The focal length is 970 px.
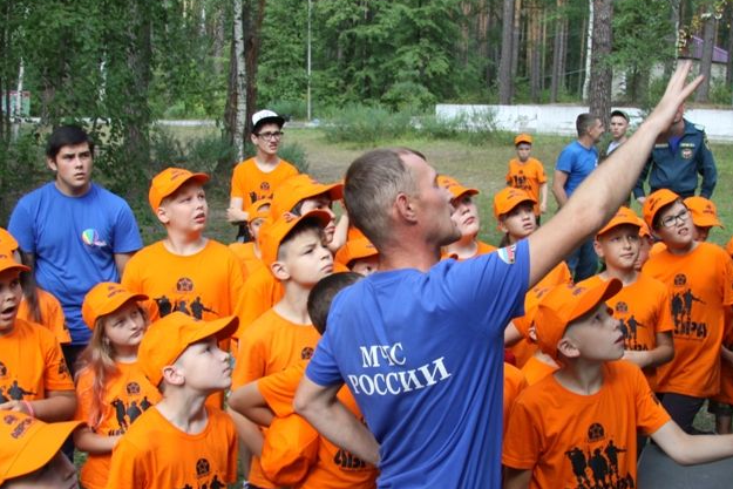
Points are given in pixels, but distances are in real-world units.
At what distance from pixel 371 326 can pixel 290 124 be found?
3628cm

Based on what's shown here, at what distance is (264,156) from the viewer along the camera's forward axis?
23.3ft

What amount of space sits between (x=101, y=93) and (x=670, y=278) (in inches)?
247

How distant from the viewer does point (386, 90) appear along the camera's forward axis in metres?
48.3

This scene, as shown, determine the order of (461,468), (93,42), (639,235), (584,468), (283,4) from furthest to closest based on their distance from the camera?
1. (283,4)
2. (93,42)
3. (639,235)
4. (584,468)
5. (461,468)

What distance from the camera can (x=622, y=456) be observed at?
3244 millimetres

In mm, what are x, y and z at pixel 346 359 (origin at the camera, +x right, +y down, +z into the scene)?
(-49, 287, 2422)

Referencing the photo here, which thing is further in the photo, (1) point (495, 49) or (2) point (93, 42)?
(1) point (495, 49)

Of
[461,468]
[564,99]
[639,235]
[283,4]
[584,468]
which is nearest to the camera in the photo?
[461,468]

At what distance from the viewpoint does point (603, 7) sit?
20678 mm

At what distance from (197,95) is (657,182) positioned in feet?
20.1

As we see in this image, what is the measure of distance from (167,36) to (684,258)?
7026 mm

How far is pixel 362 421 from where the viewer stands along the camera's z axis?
308 cm

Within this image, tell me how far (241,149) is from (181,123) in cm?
1977

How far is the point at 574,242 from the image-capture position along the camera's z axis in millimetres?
2070

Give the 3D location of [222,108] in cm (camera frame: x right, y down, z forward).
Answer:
(-236, -223, 1612)

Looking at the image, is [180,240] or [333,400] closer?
[333,400]

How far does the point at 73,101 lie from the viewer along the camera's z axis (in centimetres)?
915

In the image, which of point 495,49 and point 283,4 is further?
point 495,49

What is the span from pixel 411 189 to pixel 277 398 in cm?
141

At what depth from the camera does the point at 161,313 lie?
4747 mm

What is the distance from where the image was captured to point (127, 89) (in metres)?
9.58

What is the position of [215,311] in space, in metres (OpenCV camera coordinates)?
(-0.75, 0.33, 4.83)
